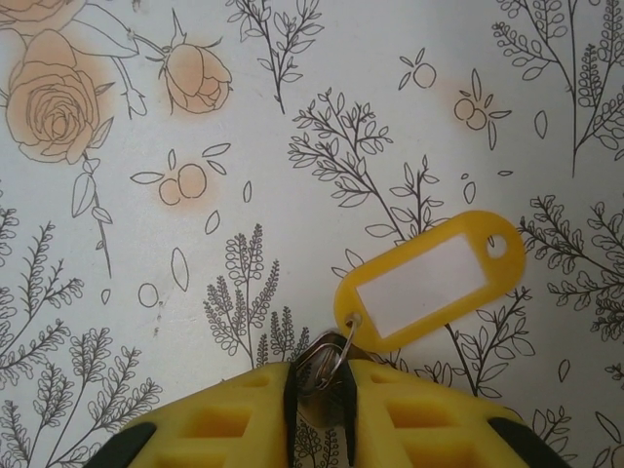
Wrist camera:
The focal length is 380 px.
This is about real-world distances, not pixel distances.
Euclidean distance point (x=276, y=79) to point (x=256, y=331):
6.4 cm.
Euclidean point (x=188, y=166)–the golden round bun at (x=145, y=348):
No golden round bun in view.
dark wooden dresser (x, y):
Dark wooden dresser not visible.
